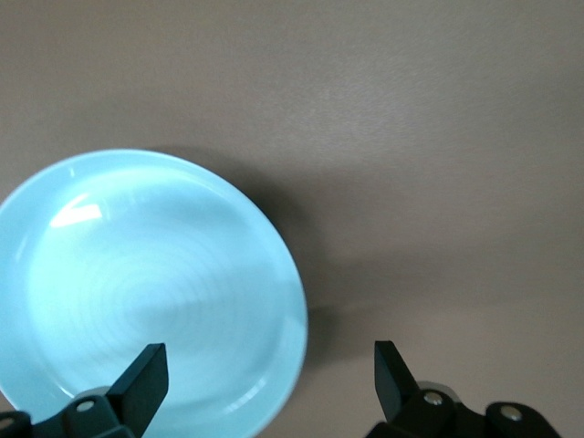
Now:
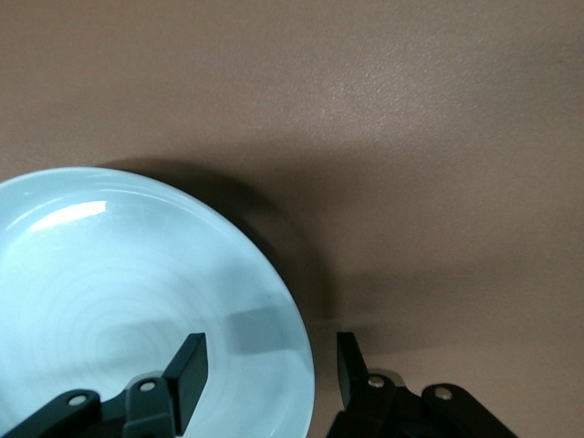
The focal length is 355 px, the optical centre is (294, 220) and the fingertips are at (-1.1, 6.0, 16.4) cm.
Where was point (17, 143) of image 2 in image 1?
[65, 132]
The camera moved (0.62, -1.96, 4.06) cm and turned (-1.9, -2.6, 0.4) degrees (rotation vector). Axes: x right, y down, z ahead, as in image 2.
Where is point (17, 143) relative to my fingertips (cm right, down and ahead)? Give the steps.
Match in image 1: (65, 132)
Lens distortion: small
Corrected for the turn = (65, 132) rotated by (1.9, 2.6, -0.4) degrees = (85, 124)
Shift in x = 85 - 17 = 68 px
Pixels from centre = 85 - 294 = -209 px
Depth = (focal length * move right - pixels from centre * move ahead) / shift = (355 * 0.62 - (-209) * 4.06) / 68 = (220.1 - (-848.54)) / 68 = 1068.64 / 68 = 15.7 cm
Right of the camera = (x - centre x) * depth / focal length = (17 - 294) * 15.7 / 355 = -12.3 cm
Down from the camera = (y - centre y) * depth / focal length = (143 - 220) * 15.7 / 355 = -3.4 cm
From the fingertips = (right, down, depth) - fingertips = (-12.3, -3.4, 15.7) - (-1.1, 6.0, 16.4) = (-11.2, -9.4, -0.7) cm
Between the fingers? no
